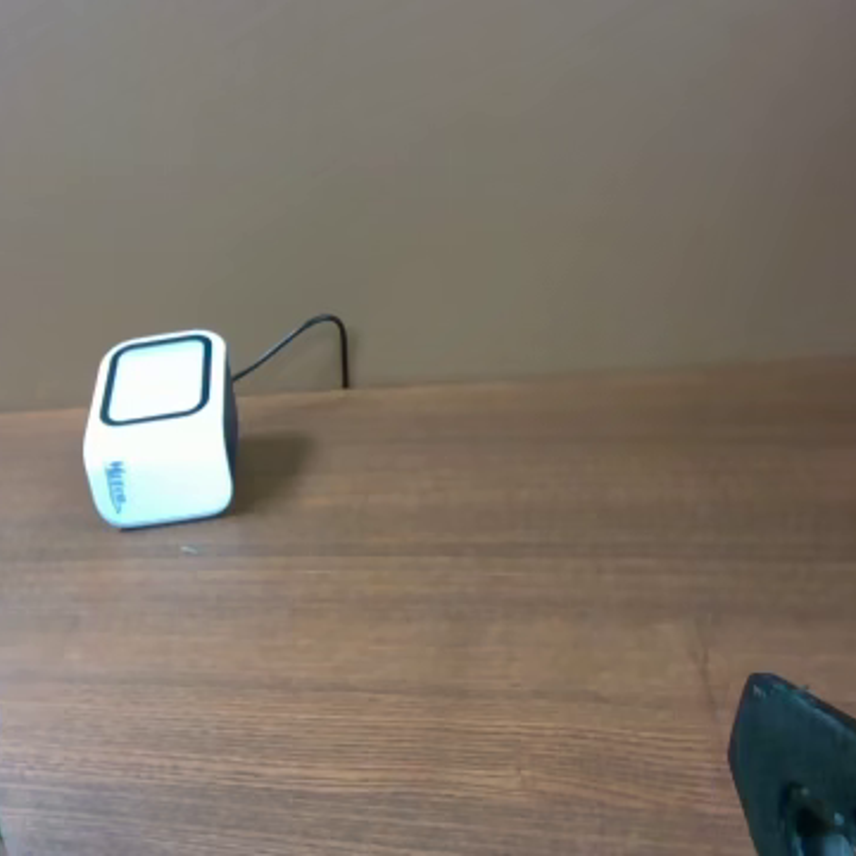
the white barcode scanner left or right of hand - left
estimated depth of the white barcode scanner - 19 inches
